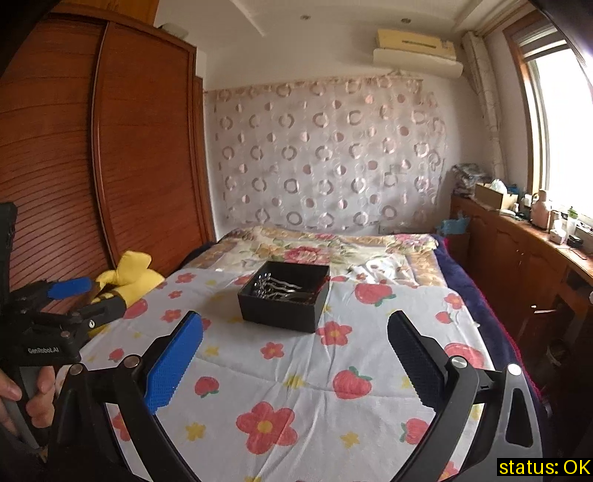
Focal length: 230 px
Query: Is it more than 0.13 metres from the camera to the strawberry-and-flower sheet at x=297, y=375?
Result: yep
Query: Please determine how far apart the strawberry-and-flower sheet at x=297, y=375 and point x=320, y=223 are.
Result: roughly 1.99 metres
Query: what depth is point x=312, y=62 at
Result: 1.60 metres, roughly.
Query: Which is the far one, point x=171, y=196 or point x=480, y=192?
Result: It's point x=480, y=192.
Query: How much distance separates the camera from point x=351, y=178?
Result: It's roughly 1.97 metres from the lens.
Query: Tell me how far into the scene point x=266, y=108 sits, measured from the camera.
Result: 1.85 metres from the camera.
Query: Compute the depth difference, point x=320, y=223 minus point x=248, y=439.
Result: By about 2.02 metres.
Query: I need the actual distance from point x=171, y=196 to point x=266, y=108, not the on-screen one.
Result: The distance is about 1.36 metres.
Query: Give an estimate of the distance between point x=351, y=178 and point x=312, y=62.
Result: roughly 1.21 metres
